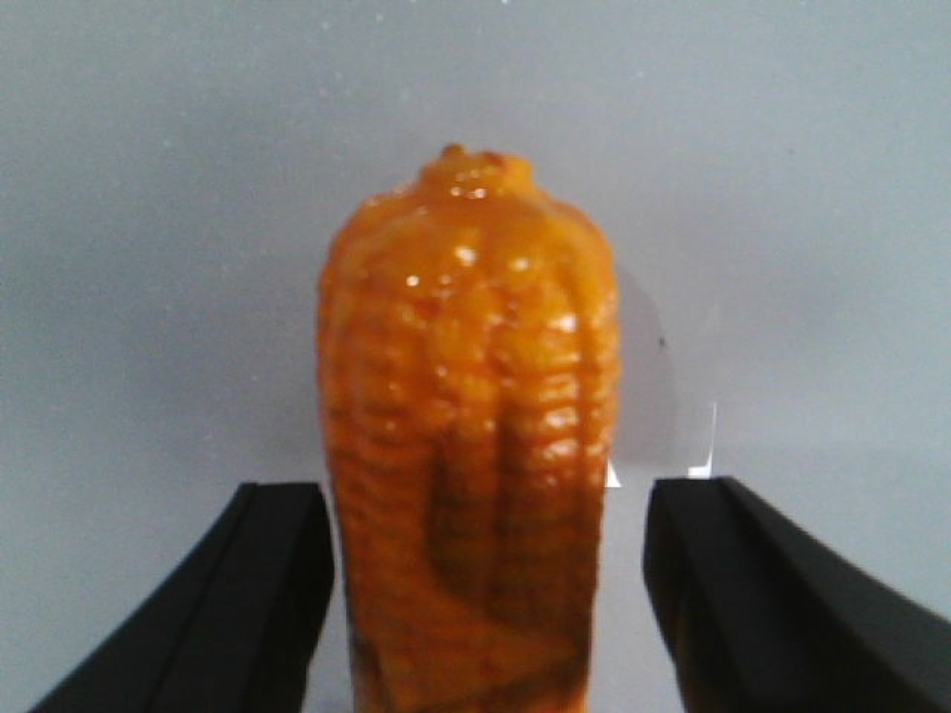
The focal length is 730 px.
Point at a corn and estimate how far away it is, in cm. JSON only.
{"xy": [467, 308], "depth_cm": 8.5}
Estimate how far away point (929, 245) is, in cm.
12.7
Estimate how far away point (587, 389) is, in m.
0.09
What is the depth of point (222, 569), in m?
0.09
